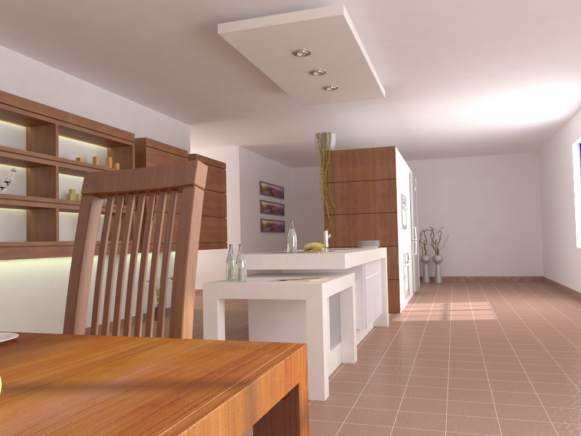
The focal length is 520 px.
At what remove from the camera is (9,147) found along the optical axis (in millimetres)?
3754

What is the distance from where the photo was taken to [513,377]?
10.8 feet

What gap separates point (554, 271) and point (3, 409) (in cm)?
971

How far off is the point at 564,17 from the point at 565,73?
4.99 ft

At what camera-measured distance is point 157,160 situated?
5.64 metres

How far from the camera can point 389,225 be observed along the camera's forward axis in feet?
20.6

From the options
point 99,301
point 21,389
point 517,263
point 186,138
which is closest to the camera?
point 21,389

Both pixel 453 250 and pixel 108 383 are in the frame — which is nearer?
pixel 108 383

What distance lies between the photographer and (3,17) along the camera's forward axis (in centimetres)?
367

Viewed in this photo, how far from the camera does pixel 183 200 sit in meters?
1.08

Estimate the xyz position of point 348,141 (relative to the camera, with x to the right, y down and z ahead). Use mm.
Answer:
(944, -1257, 8552)

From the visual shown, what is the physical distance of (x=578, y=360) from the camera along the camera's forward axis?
367 centimetres

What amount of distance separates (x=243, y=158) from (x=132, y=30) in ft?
16.6

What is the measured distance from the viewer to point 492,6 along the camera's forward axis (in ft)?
12.1

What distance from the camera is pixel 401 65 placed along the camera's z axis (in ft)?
16.0

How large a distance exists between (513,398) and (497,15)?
2666 mm

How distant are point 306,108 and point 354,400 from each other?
13.9ft

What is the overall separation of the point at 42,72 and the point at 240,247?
276cm

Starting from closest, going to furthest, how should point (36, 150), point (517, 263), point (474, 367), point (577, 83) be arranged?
point (474, 367)
point (36, 150)
point (577, 83)
point (517, 263)

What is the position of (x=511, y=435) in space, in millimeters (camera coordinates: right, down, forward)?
(988, 968, 2327)

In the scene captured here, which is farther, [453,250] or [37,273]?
[453,250]

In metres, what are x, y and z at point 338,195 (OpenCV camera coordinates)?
(0.60, -0.28, 6.47)

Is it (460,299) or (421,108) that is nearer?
(421,108)
